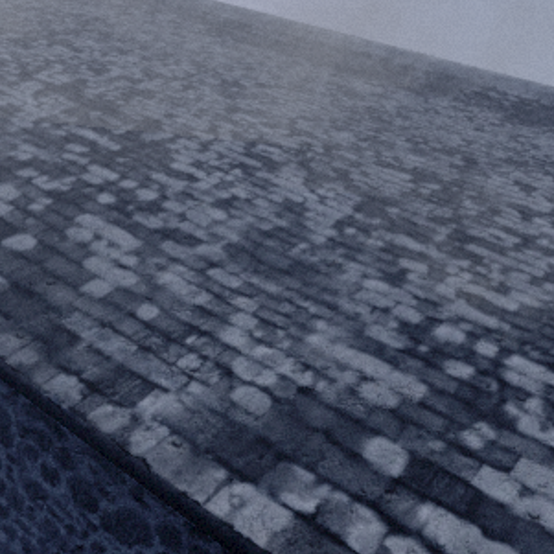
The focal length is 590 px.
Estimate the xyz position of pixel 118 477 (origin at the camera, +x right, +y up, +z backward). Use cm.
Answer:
(-118, -155, -463)

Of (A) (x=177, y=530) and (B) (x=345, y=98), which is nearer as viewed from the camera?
(A) (x=177, y=530)

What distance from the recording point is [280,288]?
5.88m

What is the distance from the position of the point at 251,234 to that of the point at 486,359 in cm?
296

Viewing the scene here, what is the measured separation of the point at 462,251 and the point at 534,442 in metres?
2.62

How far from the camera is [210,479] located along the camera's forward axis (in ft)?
13.6

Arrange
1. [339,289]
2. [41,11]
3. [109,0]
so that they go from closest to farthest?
[339,289]
[41,11]
[109,0]

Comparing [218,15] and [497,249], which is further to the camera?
[218,15]

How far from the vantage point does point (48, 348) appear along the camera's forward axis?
5.26m

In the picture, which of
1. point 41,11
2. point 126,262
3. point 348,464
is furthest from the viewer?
point 41,11

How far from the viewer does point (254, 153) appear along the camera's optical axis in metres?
8.26

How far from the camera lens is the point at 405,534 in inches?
147

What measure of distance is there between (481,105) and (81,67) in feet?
22.6

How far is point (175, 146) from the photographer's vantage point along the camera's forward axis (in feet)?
27.5

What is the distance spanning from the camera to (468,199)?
7.26m

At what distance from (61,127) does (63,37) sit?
4.21 meters

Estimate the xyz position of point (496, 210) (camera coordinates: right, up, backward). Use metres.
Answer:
(2.73, 0.81, -7.03)

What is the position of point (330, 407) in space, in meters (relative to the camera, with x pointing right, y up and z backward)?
(0.44, -1.04, -4.59)

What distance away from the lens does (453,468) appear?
4089 mm

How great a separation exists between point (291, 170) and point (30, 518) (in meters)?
4.97

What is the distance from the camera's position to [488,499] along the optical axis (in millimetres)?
3878

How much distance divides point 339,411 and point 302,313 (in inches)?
48.6

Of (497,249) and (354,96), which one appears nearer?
(497,249)
